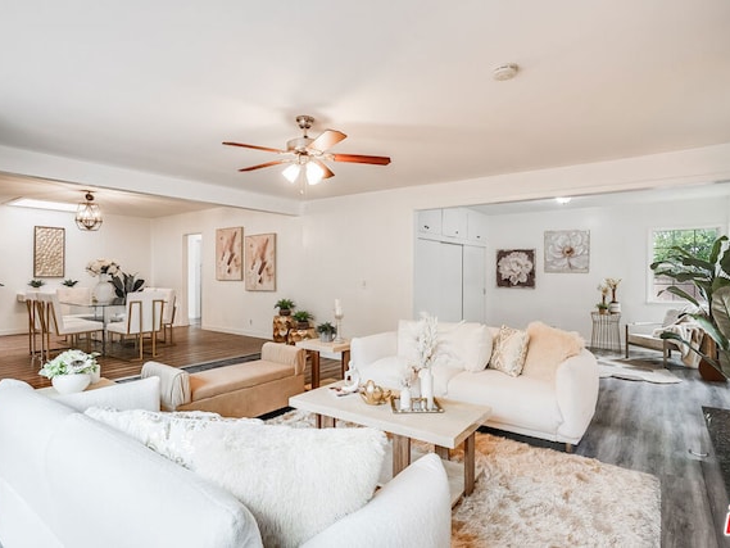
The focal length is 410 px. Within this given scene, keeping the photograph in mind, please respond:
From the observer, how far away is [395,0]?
5.78 feet

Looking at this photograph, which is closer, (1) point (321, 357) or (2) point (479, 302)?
(1) point (321, 357)

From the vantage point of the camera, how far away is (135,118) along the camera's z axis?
10.4 ft

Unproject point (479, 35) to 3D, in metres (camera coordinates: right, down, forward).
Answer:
(0.57, -1.18, 2.01)

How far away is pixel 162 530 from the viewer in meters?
0.81

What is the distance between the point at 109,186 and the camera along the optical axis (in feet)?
15.3

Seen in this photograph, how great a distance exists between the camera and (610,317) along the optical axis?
6525 mm

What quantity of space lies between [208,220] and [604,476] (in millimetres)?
8102

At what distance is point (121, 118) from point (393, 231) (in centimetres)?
350

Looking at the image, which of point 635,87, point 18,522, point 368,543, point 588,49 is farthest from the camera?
point 635,87

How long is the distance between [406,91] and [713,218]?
19.8 feet

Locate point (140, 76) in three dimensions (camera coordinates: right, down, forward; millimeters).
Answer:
(-1342, -1183, 2488)

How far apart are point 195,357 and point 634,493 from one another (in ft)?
17.5

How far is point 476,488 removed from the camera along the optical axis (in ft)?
7.75

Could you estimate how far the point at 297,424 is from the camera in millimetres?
3358

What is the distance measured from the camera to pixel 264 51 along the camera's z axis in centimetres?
219

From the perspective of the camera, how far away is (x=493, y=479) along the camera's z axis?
246cm

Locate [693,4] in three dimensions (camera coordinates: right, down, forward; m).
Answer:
(1.44, -1.18, 1.76)

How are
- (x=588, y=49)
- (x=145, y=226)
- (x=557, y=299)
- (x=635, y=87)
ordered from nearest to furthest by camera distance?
1. (x=588, y=49)
2. (x=635, y=87)
3. (x=557, y=299)
4. (x=145, y=226)

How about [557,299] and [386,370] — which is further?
[557,299]

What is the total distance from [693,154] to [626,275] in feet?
11.1

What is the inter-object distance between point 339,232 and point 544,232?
387cm

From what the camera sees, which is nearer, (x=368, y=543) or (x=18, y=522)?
(x=368, y=543)
